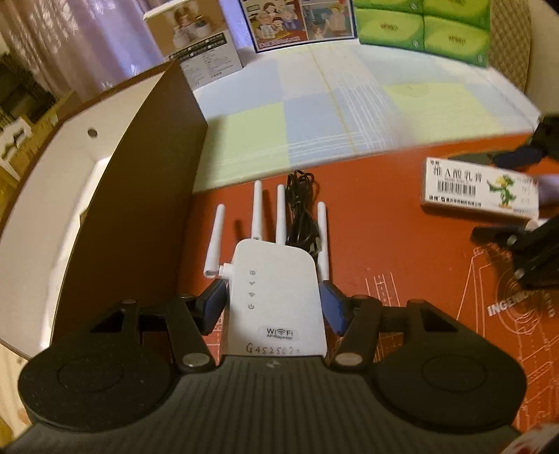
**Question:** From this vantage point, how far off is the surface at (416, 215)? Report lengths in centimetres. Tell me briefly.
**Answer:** The camera is separated from the surface at (416, 215) by 20.7cm.

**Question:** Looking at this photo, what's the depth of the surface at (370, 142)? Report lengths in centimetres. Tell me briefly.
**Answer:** From the viewpoint of this photo, the surface at (370, 142) is 26.7cm away.

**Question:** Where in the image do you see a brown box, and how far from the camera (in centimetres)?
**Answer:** (140, 196), 19.1cm

